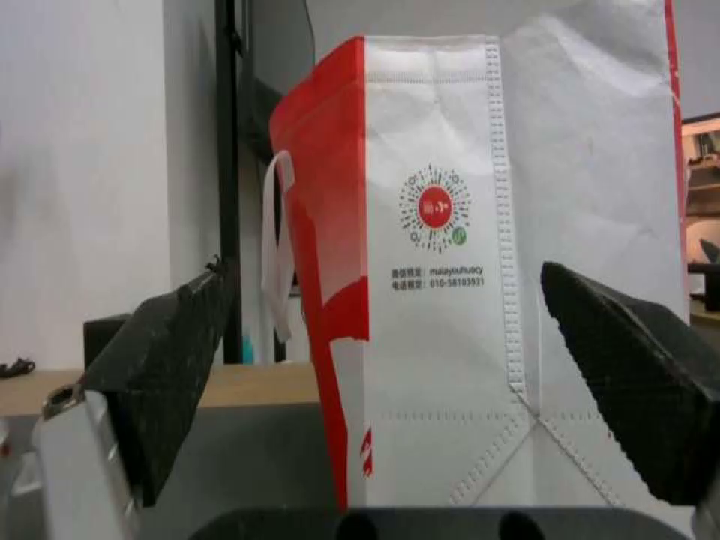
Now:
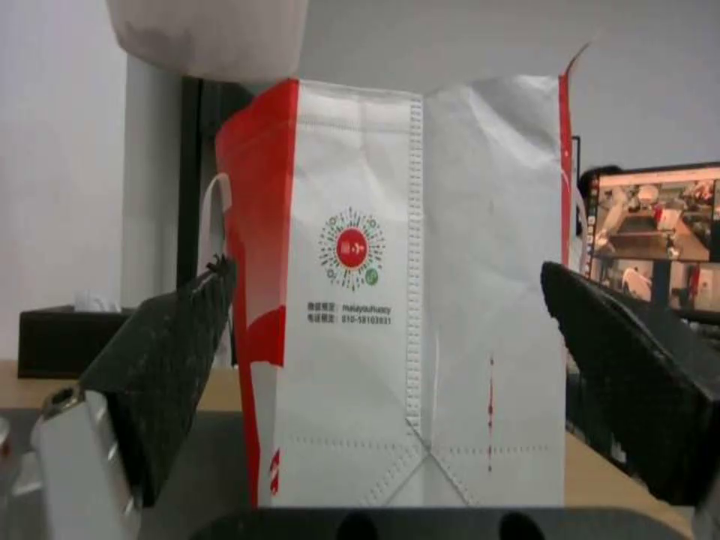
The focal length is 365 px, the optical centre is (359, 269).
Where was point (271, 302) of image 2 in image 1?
[351, 274]
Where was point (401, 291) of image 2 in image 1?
[492, 248]
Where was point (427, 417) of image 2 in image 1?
[533, 381]
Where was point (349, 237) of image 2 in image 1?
[431, 196]
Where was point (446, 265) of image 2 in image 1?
[541, 215]
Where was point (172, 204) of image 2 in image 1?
[213, 208]
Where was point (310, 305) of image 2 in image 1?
[395, 272]
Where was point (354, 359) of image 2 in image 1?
[446, 326]
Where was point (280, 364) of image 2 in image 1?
[366, 338]
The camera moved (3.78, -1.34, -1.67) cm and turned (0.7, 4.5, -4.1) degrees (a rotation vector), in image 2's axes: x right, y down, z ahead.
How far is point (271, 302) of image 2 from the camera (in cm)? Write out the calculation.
Match in image 1: (351, 274)
Lens distortion: small, but non-square pixels can throw off triangulation
Estimated depth ≈ 26.2 cm
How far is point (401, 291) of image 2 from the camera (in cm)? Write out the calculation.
Match in image 1: (492, 248)
Lens distortion: small
With the camera's turn undone = (492, 248) rotated by (-0.7, -4.5, 4.1) degrees = (461, 261)
Parallax in x = 461 - 401 = 60 px
Pixels from centre = 461 - 359 = 102 px
Depth = (focal length × move right - pixels from centre × move ahead) / parallax = (365 × 3.78 - 102 × (-1.67)) / 60 = (1379.7 - (-170.34)) / 60 = 1550.04 / 60 = 25.8 cm
